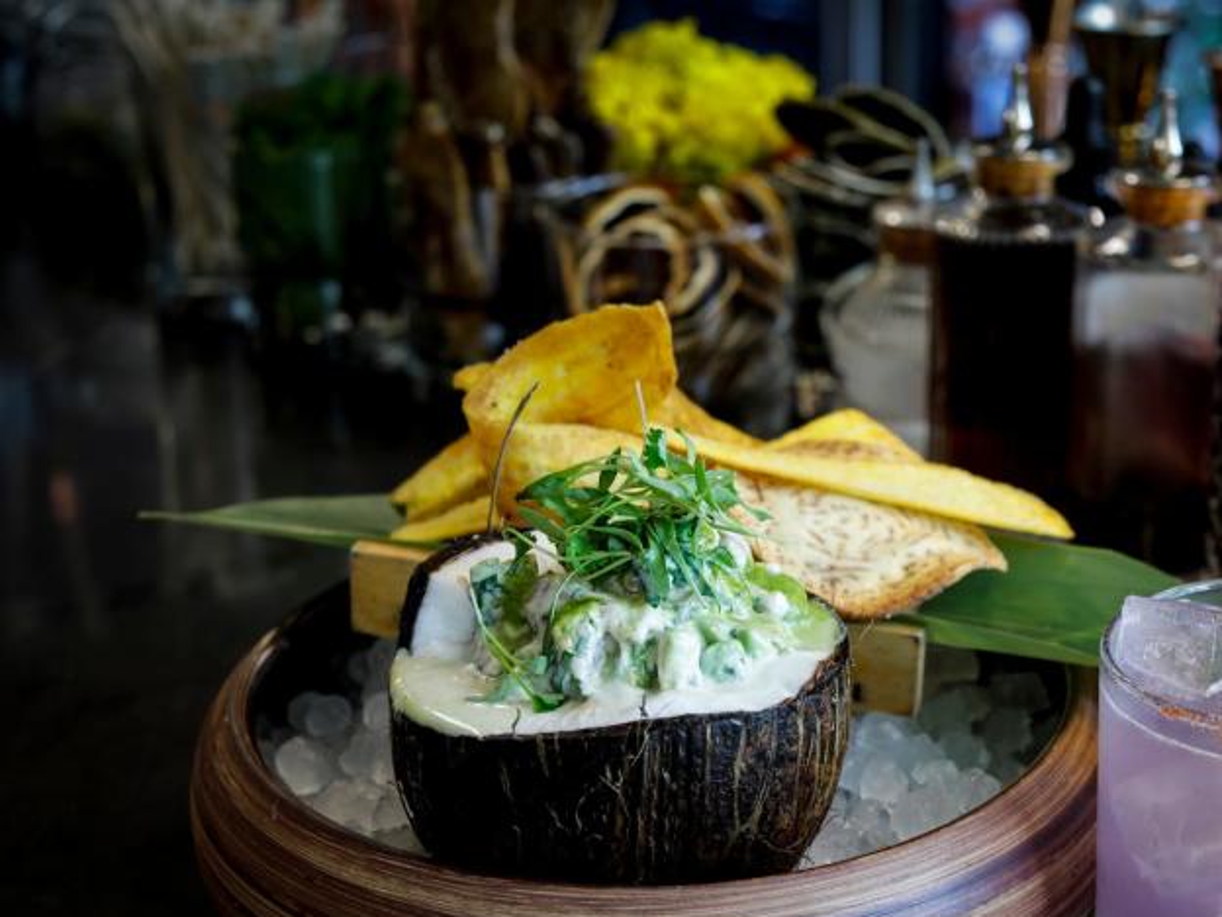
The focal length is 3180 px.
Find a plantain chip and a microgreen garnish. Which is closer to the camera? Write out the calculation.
Plantain chip: pixel (803, 473), depth ~ 90.2 cm
Microgreen garnish: pixel (613, 555), depth ~ 77.4 cm
Comparison: 77.4 < 90.2
Answer: microgreen garnish
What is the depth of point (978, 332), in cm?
114.3
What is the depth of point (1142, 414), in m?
1.14
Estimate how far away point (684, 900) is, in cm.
75.7
